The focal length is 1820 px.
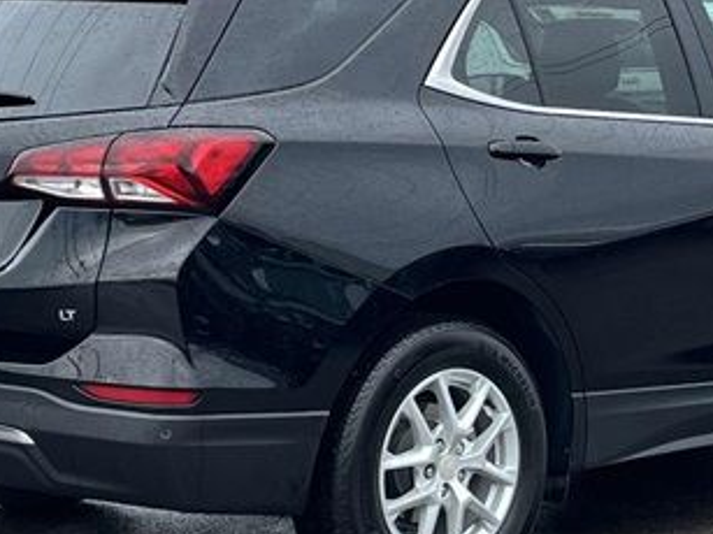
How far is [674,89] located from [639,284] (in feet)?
2.18

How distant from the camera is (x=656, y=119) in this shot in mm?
5411

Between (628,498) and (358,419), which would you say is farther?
(628,498)

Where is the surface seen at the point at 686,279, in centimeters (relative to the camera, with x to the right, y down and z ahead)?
(98, 4, 537)

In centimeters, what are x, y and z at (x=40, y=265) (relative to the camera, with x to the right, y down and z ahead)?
(-77, 0, 447)

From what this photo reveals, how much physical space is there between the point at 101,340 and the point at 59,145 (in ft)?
1.61

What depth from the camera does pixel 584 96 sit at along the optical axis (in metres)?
5.27

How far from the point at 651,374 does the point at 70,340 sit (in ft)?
5.91

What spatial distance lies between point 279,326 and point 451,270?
54cm

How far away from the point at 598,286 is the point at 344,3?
1.08 metres

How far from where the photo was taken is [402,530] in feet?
16.1

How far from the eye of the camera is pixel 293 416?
15.0ft

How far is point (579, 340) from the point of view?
5.13 m

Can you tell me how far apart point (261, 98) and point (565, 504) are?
220 cm

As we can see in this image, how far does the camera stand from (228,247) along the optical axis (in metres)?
4.45

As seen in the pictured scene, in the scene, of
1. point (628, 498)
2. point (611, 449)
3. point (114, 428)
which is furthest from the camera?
point (628, 498)

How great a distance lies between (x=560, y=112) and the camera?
5.18 meters

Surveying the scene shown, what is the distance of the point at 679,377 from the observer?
5423mm

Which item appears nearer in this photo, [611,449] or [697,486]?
[611,449]

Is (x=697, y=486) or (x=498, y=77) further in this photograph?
(x=697, y=486)

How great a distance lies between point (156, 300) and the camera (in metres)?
4.40

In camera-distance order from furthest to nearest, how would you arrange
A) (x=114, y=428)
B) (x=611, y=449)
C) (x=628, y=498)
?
1. (x=628, y=498)
2. (x=611, y=449)
3. (x=114, y=428)

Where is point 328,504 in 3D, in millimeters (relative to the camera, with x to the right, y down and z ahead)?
(-71, 611, 4686)
